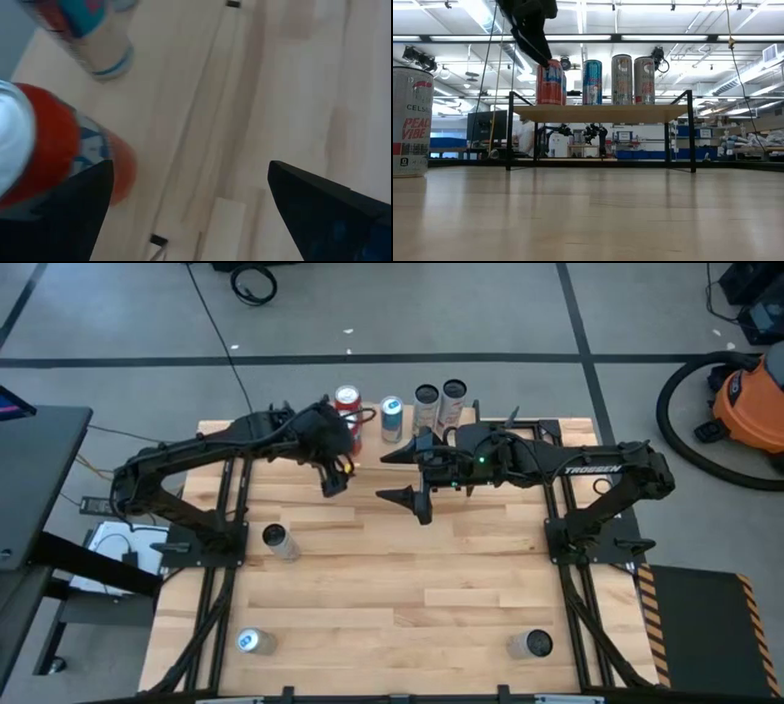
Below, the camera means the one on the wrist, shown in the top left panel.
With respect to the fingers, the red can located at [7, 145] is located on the left.
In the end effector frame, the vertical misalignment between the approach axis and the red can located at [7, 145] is 2.2cm up.
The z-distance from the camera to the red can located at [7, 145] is 8.6cm.
